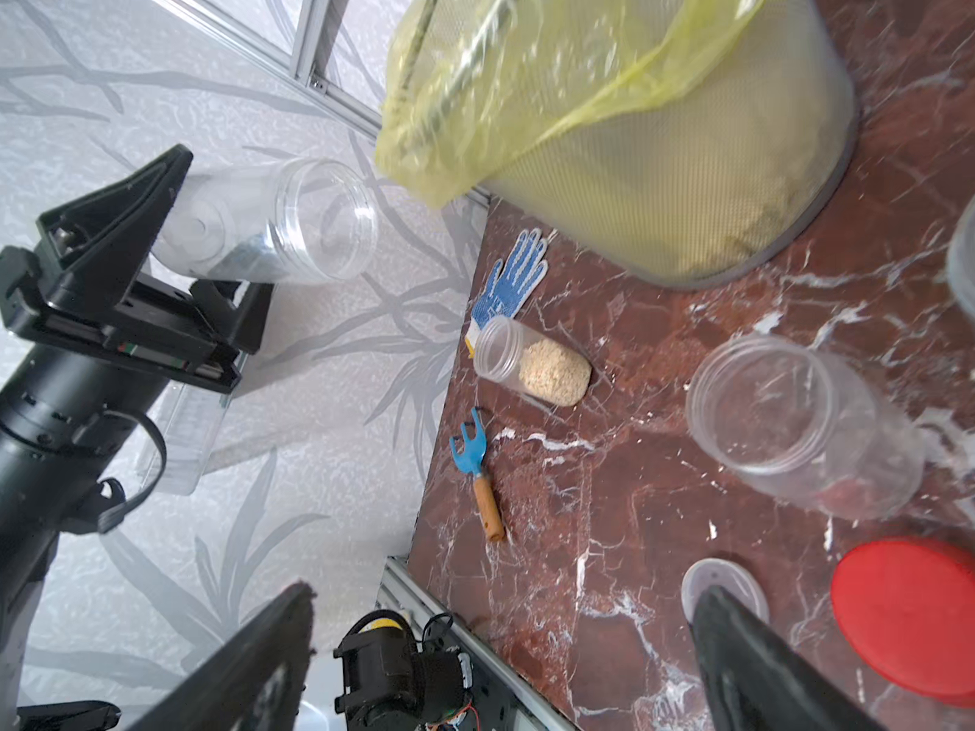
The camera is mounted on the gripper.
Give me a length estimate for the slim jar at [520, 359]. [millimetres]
I'd guess 129 mm.
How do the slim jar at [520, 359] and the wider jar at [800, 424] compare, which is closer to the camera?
The wider jar is in front.
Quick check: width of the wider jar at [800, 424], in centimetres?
About 6.8 cm, judging by the image.
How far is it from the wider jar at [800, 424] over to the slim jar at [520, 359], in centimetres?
Around 26.2 cm, point to point.
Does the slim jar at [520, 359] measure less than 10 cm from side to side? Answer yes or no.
yes
